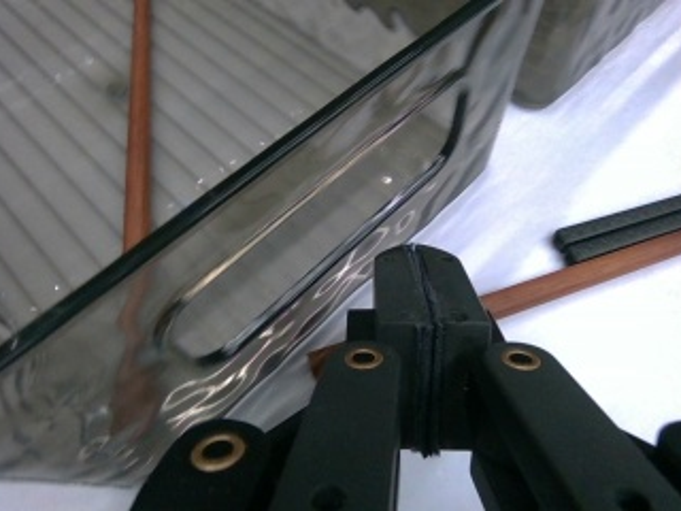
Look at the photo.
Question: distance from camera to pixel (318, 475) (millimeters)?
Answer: 49 mm

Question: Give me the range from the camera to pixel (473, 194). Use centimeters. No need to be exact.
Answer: 16 cm

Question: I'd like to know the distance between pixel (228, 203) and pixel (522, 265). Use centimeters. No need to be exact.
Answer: 11 cm

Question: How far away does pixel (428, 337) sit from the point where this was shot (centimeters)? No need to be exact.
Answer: 7 cm

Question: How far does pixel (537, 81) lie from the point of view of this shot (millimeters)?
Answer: 163 mm

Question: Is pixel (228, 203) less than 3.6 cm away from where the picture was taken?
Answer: no

